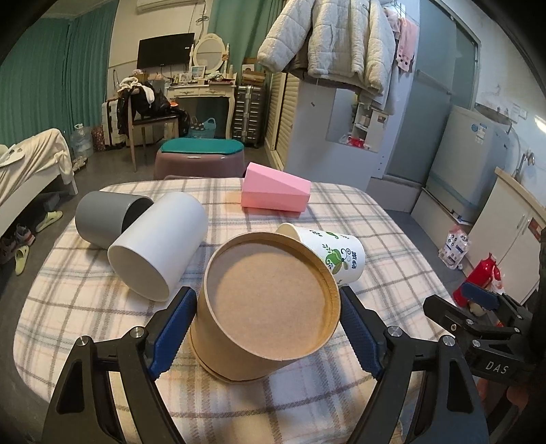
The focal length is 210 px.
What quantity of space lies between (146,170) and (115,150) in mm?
1041

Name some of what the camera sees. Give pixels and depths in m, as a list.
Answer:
- plain white cup (160,246): 0.154 m
- pink faceted cup (275,194): 0.290 m
- grey cup (105,218): 0.175 m
- plaid tablecloth (306,403): 0.123 m
- brown paper cup (267,306): 0.103 m

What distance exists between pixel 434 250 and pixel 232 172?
1.496 metres

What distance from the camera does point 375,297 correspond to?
21.1 centimetres

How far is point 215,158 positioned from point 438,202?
1.606m

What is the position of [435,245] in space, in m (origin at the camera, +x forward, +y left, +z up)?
(1.238, -1.331, -0.089)

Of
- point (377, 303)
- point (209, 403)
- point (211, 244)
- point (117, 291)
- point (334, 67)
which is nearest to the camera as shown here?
point (209, 403)

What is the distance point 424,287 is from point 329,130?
3.703ft

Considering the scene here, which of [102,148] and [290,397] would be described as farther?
[102,148]

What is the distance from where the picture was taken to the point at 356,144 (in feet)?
3.856

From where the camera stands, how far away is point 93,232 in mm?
181

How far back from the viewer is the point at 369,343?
0.221 feet

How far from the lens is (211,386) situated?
12.7 cm

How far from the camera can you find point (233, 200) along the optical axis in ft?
1.086

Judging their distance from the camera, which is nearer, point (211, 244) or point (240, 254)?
point (240, 254)

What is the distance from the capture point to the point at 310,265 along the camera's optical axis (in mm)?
125

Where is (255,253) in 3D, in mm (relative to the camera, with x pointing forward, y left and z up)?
(121, 6, -12)

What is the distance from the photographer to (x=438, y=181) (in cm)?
118.6
